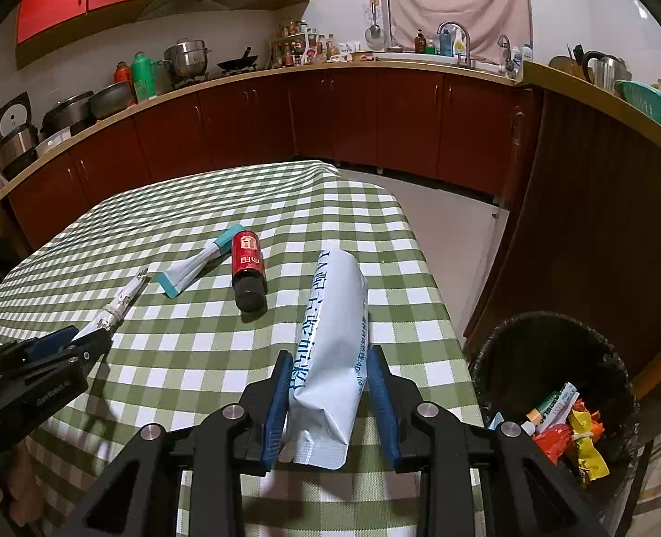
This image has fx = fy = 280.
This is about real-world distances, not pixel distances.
the spot at pixel (473, 70) ↔ the spot at pixel (225, 309) distance - 156.9 centimeters
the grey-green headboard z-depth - Not in frame
